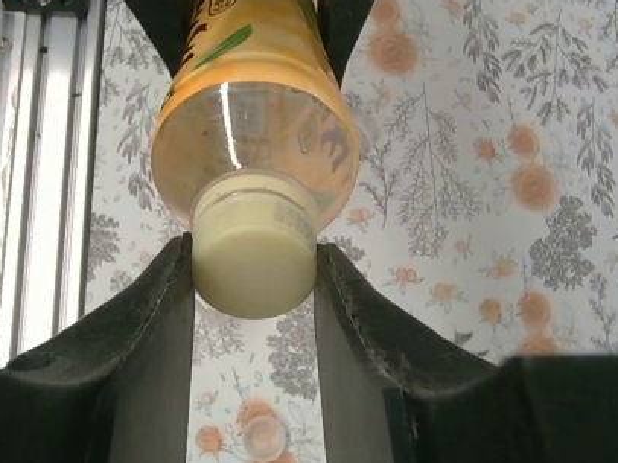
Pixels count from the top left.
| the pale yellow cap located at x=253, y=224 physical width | 3cm |
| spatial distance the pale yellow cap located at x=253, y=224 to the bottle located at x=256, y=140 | 3cm |
